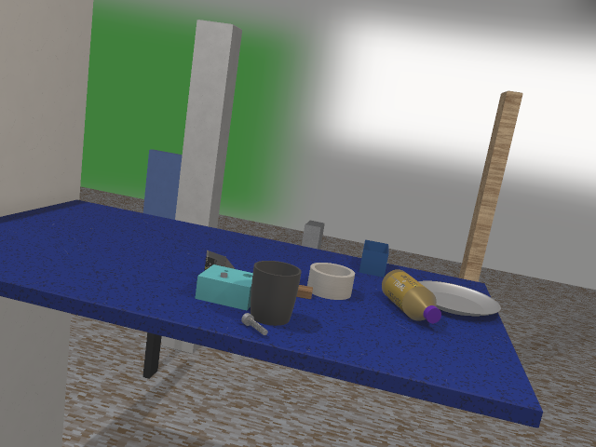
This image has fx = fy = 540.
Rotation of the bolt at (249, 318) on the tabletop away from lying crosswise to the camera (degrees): 53
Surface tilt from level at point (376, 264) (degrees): 90
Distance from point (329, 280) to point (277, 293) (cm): 21
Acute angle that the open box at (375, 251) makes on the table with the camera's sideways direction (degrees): 81
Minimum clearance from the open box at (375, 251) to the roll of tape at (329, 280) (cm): 14
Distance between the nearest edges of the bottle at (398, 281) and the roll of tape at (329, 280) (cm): 6
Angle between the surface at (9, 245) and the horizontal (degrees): 0
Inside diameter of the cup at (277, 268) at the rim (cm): 8
